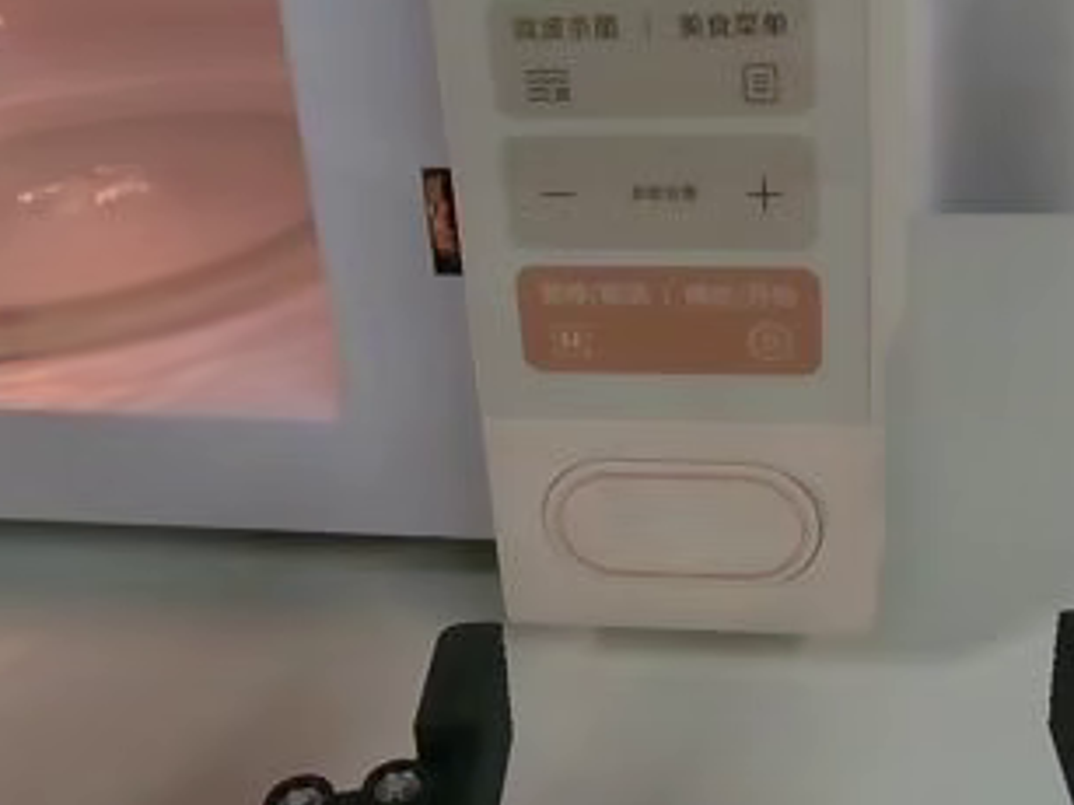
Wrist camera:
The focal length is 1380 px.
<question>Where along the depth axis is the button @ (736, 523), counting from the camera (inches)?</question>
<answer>It's about 11 inches away.</answer>
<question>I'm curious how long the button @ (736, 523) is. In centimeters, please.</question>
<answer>I'd say 6 centimeters.</answer>
